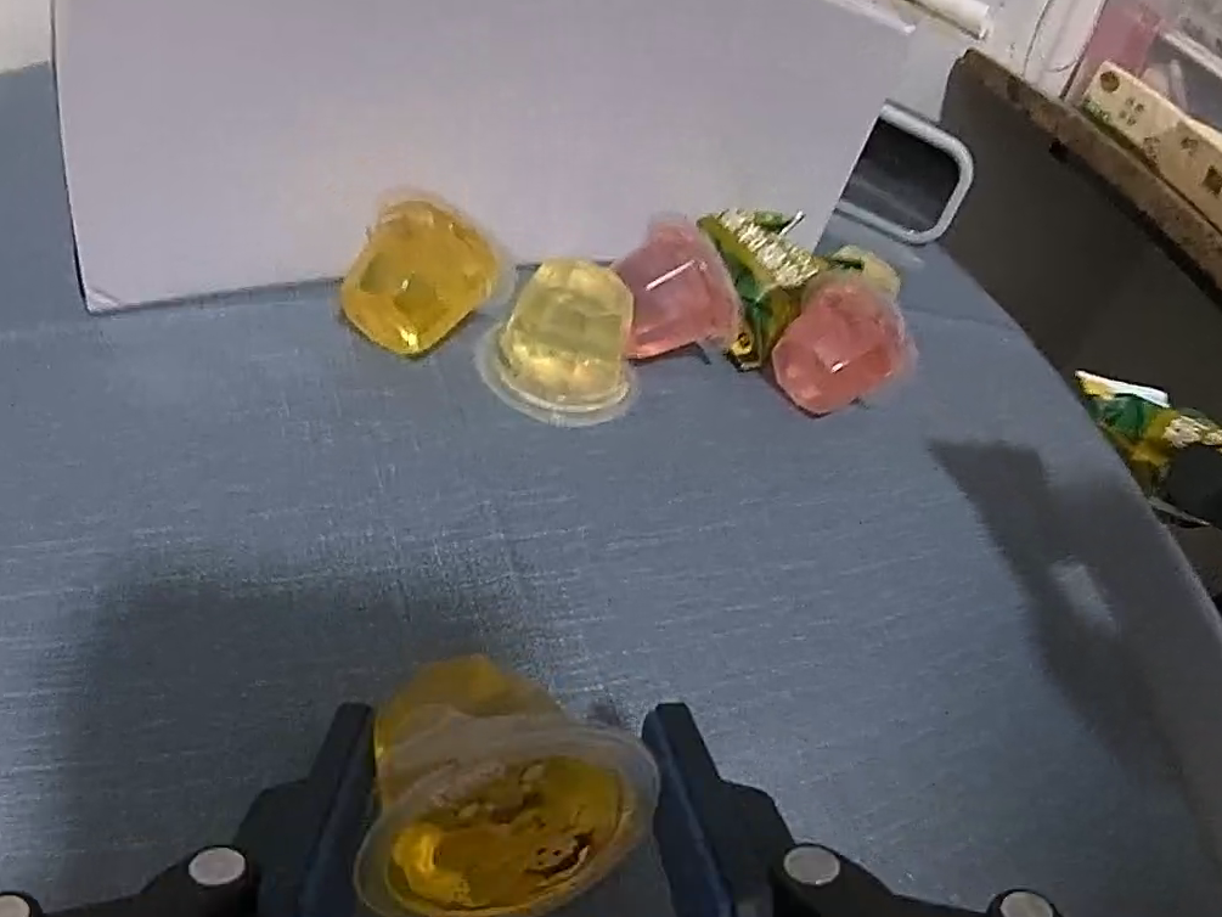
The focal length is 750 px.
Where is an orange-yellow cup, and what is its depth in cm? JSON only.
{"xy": [417, 279], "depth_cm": 18.2}
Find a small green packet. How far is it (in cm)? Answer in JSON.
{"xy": [755, 273], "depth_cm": 22.8}
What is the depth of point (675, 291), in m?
0.202
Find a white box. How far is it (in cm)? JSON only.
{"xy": [457, 90], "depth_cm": 17.8}
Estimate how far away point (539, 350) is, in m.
0.193
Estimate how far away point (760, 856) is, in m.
0.078
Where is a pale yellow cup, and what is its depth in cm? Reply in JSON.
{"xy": [563, 339], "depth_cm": 19.0}
